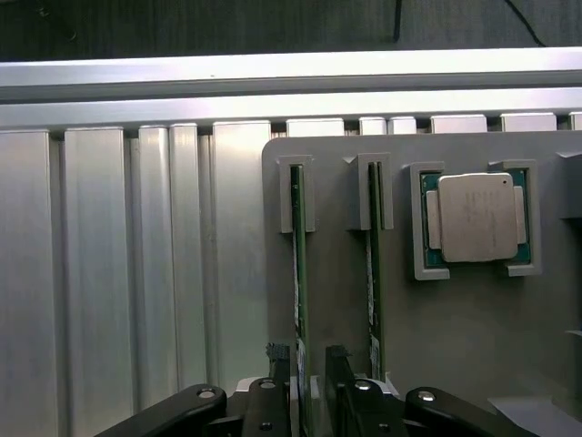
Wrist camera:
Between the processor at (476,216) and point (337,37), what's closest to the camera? processor at (476,216)
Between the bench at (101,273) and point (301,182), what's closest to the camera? point (301,182)
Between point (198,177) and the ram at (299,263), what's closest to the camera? ram at (299,263)
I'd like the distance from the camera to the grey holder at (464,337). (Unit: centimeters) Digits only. 18.6
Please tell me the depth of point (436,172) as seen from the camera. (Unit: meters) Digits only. 0.179
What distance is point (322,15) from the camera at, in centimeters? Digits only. 105.1
